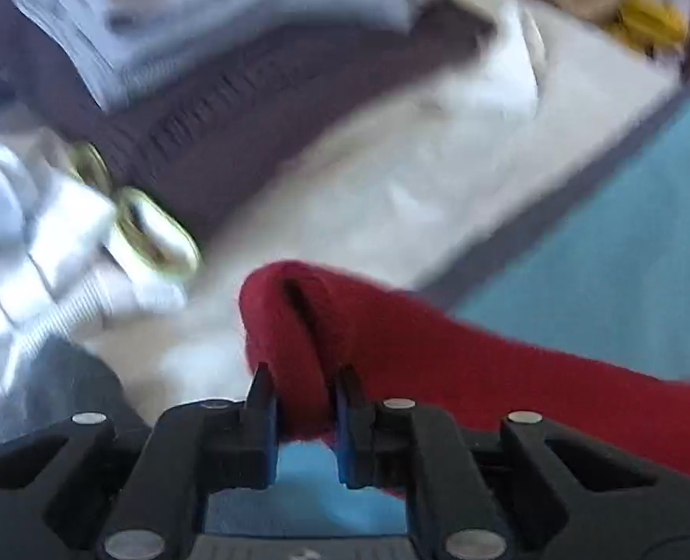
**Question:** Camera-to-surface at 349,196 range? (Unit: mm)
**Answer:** 362 millimetres

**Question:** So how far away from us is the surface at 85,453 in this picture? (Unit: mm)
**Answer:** 80 millimetres

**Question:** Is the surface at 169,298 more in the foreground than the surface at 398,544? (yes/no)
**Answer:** no

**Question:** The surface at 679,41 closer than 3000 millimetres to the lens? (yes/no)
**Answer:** yes

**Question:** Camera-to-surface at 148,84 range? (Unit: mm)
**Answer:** 261 millimetres

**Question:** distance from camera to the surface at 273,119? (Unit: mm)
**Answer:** 295 millimetres

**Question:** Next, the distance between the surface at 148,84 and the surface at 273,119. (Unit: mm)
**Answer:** 67 millimetres

